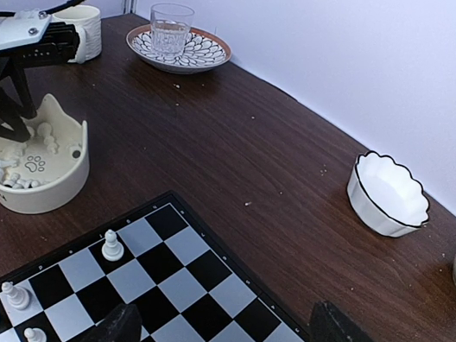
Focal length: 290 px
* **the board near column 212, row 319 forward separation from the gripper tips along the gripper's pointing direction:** 0.088 metres
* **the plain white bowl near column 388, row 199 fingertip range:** 0.401 metres
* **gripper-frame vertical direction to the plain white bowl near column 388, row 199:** Down
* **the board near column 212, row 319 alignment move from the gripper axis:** Left: 0.010 metres, then down: 0.120 metres
